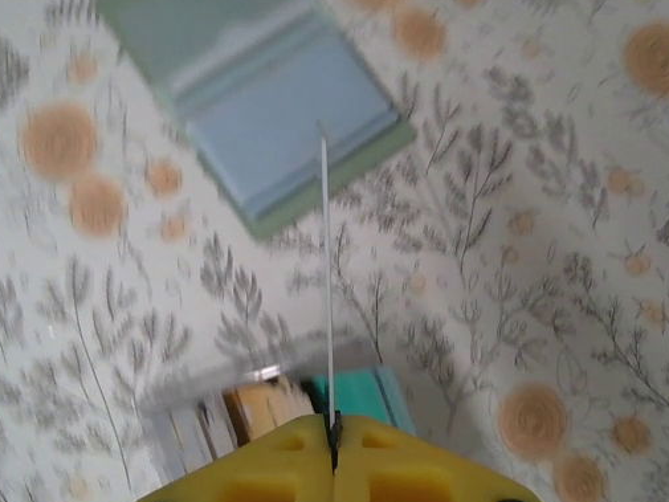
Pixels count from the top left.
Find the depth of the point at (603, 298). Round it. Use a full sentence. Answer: The point at (603, 298) sits 11 inches from the camera.
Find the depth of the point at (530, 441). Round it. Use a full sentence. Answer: The point at (530, 441) sits 11 inches from the camera.
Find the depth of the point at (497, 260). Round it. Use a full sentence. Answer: The point at (497, 260) sits 11 inches from the camera.
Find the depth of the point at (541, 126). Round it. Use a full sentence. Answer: The point at (541, 126) sits 11 inches from the camera.
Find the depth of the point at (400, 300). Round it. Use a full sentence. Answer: The point at (400, 300) sits 11 inches from the camera.
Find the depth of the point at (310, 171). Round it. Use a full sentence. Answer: The point at (310, 171) sits 11 inches from the camera.
